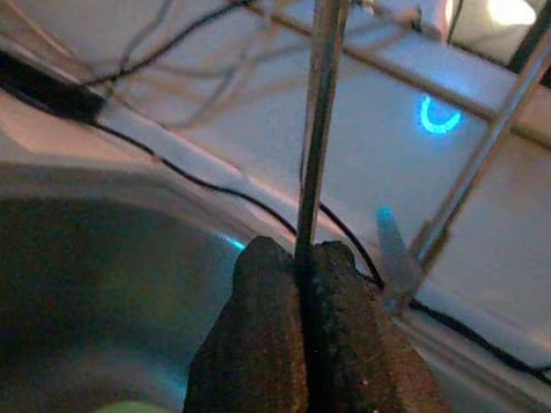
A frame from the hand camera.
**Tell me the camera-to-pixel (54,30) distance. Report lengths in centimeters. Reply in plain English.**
From the lens, pixel (54,30) is about 57.1cm away.

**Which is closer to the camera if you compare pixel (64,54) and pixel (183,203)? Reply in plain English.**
Between pixel (64,54) and pixel (183,203), the one that comes first in depth is pixel (183,203).

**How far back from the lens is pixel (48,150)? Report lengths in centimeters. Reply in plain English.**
From the viewpoint of this photo, pixel (48,150) is 39.1cm away.

